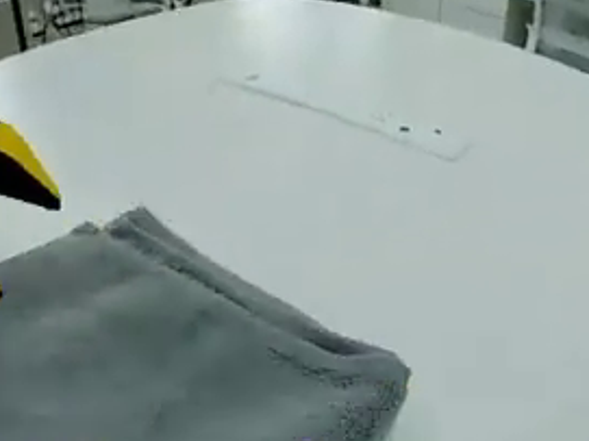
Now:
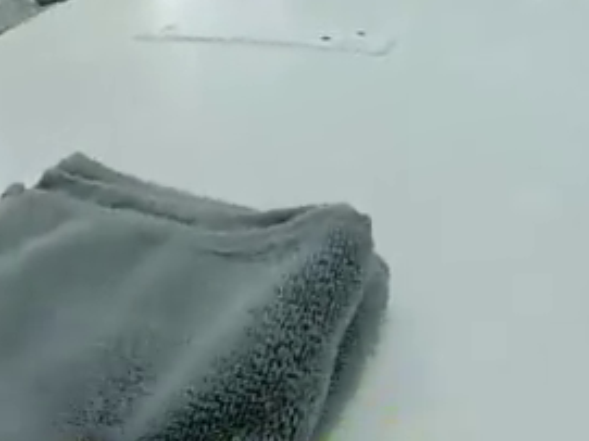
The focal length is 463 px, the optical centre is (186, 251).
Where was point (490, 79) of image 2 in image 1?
[546, 210]
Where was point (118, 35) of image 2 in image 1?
[202, 70]
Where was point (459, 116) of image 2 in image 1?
[507, 247]
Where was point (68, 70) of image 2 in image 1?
[147, 96]
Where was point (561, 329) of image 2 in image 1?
out of view
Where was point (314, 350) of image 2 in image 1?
out of view
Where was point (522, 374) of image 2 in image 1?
out of view
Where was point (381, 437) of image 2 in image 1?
out of view
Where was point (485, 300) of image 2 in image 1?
out of view
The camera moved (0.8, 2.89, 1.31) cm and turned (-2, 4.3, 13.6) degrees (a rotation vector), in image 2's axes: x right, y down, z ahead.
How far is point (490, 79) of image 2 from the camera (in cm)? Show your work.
In image 1: (546, 210)
Lens distortion: too large to triangulate
Depth by eye: about 28.6 cm
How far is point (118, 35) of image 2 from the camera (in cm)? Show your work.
In image 1: (202, 70)
Lens distortion: too large to triangulate
Depth by eye: about 53.9 cm
